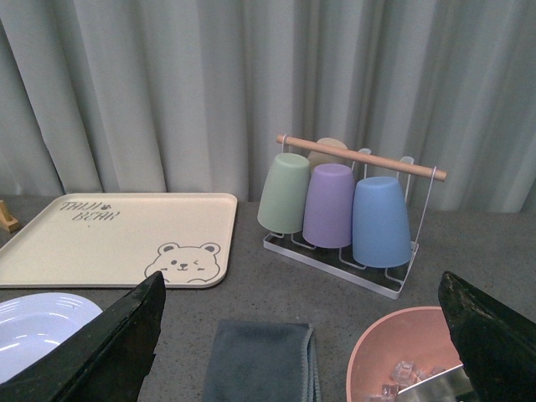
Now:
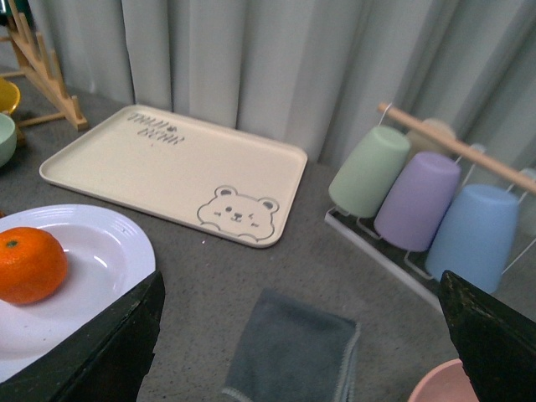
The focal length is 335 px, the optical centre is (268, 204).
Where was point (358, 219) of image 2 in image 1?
[292, 237]
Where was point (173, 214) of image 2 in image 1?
[121, 281]
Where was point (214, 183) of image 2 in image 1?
[156, 243]
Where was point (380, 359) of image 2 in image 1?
[337, 349]
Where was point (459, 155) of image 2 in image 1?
[351, 159]
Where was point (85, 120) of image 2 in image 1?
[15, 220]
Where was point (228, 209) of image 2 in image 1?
[173, 263]
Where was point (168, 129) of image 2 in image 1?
[102, 208]
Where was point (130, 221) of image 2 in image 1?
[78, 297]
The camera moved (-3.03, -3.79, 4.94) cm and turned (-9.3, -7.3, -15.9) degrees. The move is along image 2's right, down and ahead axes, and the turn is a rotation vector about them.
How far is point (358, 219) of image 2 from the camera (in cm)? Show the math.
Match in image 1: (292, 237)
Lens distortion: small
Without the rotation = (292, 237) rotated by (9.3, 7.3, 15.9) degrees = (332, 195)
Disparity in x = 332 - 358 = -26 px
Pixels from centre = 332 - 268 = 64 px
Depth = (focal length × move right - pixels from centre × move ahead) / disparity = (335 × (-3.03) - 64 × 4.94) / (-26) = (-1015.05 - 316.16) / (-26) = -1331.21 / (-26) = 51.2 cm
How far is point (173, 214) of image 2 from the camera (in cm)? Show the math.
Match in image 1: (121, 281)
Lens distortion: small
Without the rotation = (121, 281) rotated by (9.3, 7.3, 15.9) degrees = (164, 189)
Disparity in y = 189 - 214 = -25 px
Pixels from centre = 189 - 204 = -15 px
Depth = (focal length × move down - pixels from centre × move ahead) / disparity = (335 × (-3.79) - (-15) × 4.94) / (-25) = (-1269.65 - (-74.1)) / (-25) = -1195.55 / (-25) = 47.8 cm
